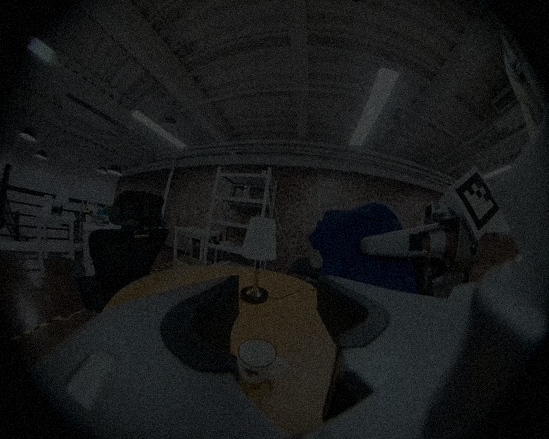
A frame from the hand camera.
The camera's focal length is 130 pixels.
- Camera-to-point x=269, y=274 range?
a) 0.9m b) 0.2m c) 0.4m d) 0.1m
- a) 0.9m
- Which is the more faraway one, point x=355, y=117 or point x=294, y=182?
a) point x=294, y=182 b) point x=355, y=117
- a) point x=294, y=182
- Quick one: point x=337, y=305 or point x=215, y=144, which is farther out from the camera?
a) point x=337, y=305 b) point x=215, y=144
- b) point x=215, y=144
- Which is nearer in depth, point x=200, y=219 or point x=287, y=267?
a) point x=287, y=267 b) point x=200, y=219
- a) point x=287, y=267
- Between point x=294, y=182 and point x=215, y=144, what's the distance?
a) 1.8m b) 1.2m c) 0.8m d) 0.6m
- a) 1.8m
